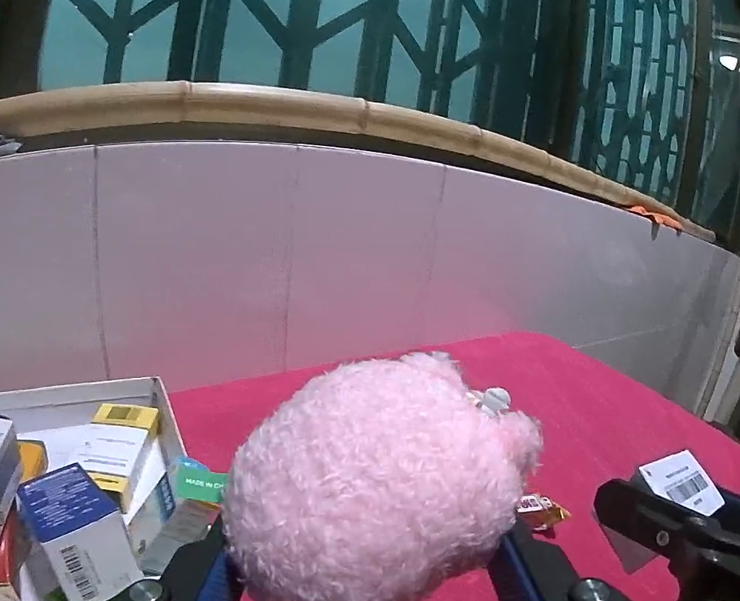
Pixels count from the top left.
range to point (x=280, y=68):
62.7 centimetres.
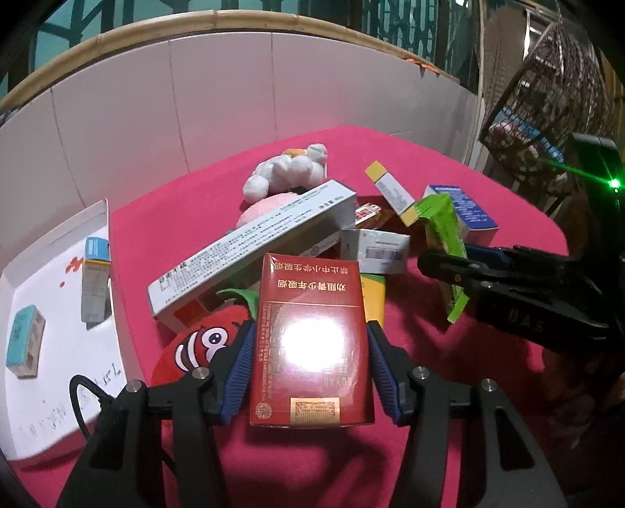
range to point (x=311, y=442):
11.6 centimetres.
